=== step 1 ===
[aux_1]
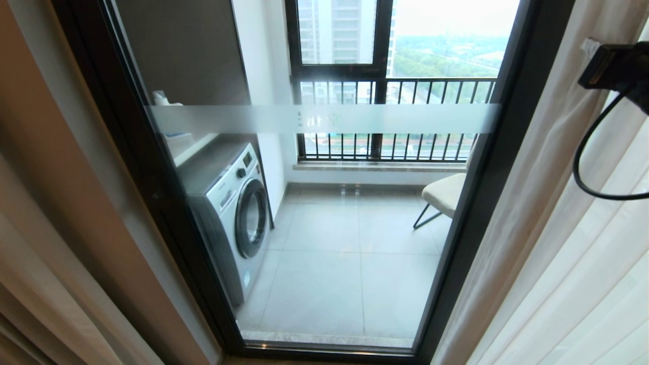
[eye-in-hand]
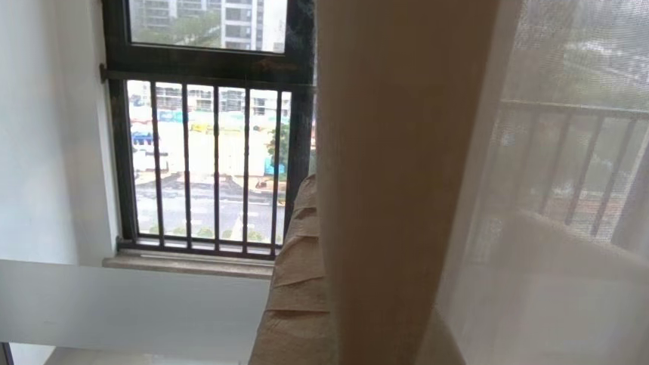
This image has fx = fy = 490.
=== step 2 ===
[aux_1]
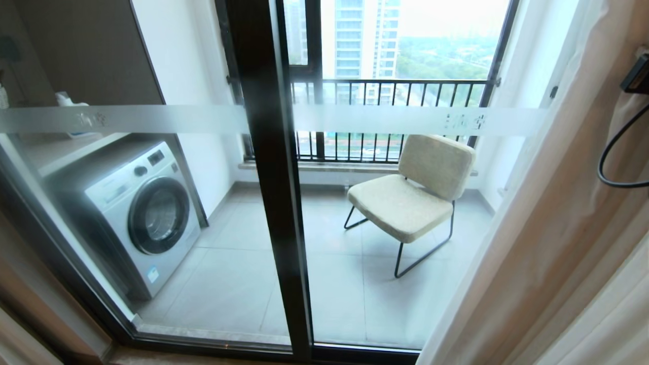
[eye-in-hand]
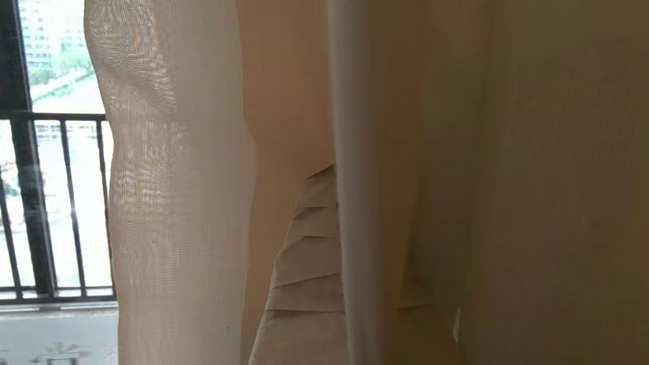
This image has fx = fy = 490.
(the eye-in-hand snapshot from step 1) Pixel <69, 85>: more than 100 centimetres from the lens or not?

Yes.

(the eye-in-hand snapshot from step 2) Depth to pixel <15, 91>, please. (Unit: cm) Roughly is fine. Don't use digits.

One hundred fifty-nine centimetres.

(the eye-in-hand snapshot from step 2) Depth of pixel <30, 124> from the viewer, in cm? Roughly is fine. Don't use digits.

One hundred sixty-one centimetres.

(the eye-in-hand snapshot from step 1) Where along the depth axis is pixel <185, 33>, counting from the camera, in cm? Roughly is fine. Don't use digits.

One hundred eighty centimetres.

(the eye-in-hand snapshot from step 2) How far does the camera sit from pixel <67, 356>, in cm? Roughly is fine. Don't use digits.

One hundred seventy-three centimetres.

